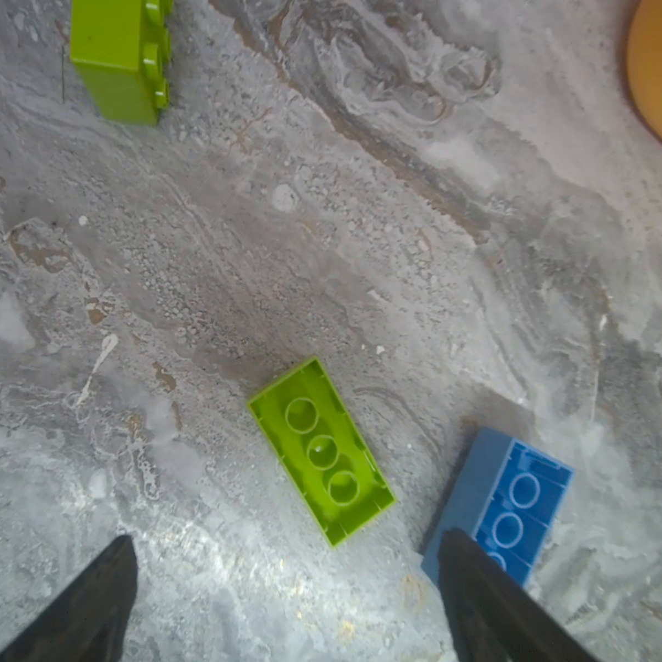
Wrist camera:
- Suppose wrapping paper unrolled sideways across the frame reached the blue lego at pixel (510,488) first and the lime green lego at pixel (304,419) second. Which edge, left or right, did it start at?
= right
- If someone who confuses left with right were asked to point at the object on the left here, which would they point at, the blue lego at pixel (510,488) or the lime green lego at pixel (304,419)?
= the blue lego
